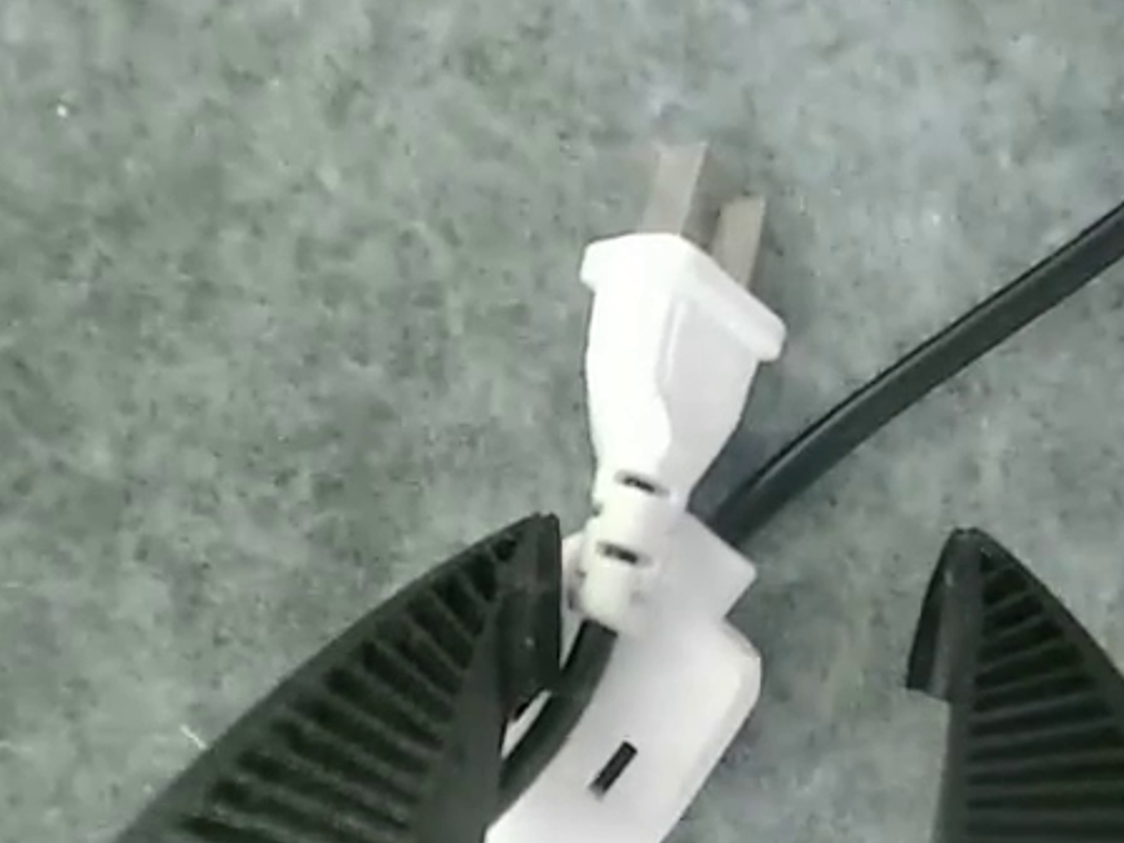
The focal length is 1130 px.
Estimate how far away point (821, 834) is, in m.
0.143
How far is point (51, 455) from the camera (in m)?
0.135
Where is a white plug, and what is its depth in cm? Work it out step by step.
Pixel: (681, 337)
Opposite edges: (587, 387), (748, 391)
Span in pixels = √((748 − 587)² + (391 − 387)²) = 161 px
Real span ≈ 1.8 cm
Depth = focal length × real span ÷ span in pixels = 1130 × 1.8 ÷ 161 = 12.6 cm
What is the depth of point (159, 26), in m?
0.132
